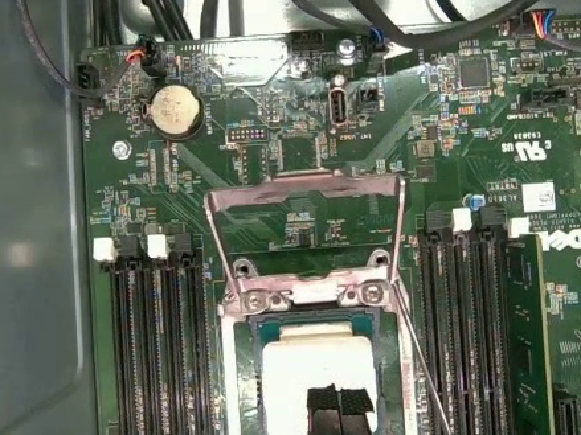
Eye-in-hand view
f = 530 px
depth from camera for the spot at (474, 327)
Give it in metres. 0.208 m
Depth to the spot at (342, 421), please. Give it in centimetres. 13.7 cm
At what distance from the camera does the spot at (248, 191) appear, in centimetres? 20.6 cm
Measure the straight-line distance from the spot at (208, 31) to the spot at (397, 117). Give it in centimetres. 9.2 cm
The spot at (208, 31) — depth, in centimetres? 23.1 cm
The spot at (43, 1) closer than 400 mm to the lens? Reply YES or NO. YES
